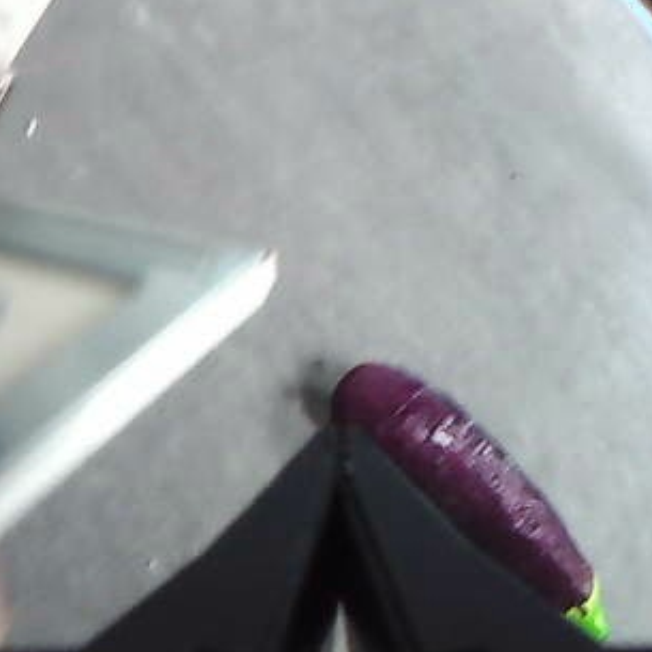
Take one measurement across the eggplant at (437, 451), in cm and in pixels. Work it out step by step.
Physical size: about 13.7 cm
Edge pixels: (343, 376), (593, 578)
Size in the image = sqrt((593 - 343)^2 + (578 - 376)^2) = 321 px
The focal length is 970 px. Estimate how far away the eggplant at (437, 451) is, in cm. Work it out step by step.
Depth = focal length * physical size / size in the image = 970 * 13.7 / 321 = 41.4 cm
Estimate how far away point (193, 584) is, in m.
0.089
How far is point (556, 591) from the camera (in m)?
0.405
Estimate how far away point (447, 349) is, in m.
0.493
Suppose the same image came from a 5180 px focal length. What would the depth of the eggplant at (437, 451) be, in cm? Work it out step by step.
Depth = focal length * physical size / size in the image = 5180 * 13.7 / 321 = 221.1 cm
